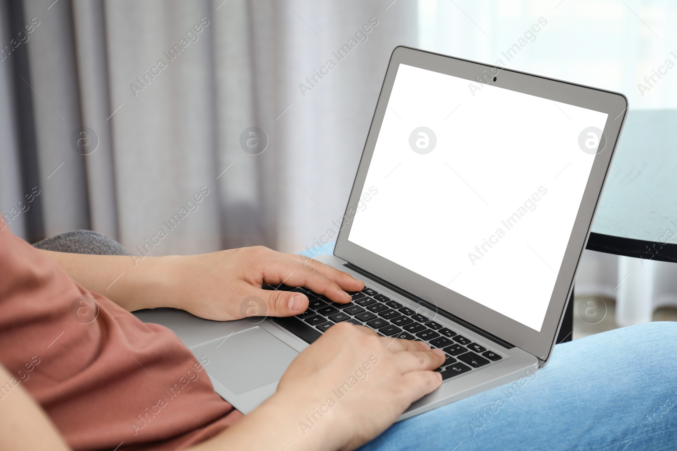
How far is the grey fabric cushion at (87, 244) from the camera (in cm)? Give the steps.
Opposite edges: (32, 245), (127, 251)
Physical span ≈ 13.9 cm
Span in the image = √((127 - 32)² + (251 - 245)²) = 95 px
Focal length ≈ 570 px
Distance from the camera = focal length · physical span / span in the image = 570 · 13.9 / 95 = 83.4 cm
